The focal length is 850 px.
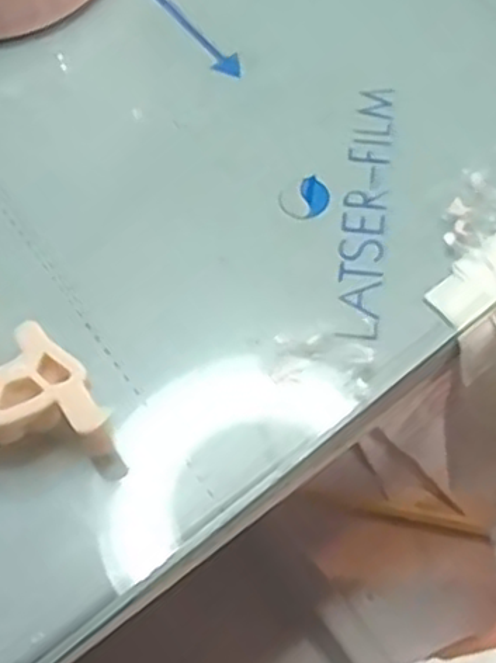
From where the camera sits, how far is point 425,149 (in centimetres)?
21.7

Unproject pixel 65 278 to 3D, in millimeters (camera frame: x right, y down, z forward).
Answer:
(-44, -13, 206)

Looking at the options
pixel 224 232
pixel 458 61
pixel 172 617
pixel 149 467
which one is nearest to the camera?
pixel 149 467

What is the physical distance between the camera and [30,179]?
22.2cm

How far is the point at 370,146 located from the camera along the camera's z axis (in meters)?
0.22

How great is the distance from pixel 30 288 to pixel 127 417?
0.138ft

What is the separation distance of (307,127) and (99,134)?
0.06 m

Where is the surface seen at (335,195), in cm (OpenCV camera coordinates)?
(2.2, -3.5, 21.3)

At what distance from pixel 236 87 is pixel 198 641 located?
0.682 ft

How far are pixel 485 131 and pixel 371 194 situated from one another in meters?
0.04

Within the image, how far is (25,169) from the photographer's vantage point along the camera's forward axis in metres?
0.22

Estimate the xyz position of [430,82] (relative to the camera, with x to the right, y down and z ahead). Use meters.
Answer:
(0.051, -0.069, 0.229)

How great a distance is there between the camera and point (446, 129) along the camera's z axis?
0.22m

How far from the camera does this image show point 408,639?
0.33 metres

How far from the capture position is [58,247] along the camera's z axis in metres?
0.21

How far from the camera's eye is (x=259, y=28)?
0.24 m

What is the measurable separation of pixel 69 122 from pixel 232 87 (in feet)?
0.15

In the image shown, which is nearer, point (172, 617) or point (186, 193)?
point (186, 193)

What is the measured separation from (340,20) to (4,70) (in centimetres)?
9.9

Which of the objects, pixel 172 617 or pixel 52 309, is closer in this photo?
pixel 52 309

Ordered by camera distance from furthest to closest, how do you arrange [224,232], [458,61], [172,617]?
1. [172,617]
2. [458,61]
3. [224,232]

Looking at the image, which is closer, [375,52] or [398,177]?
[398,177]

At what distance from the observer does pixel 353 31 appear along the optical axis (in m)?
0.24
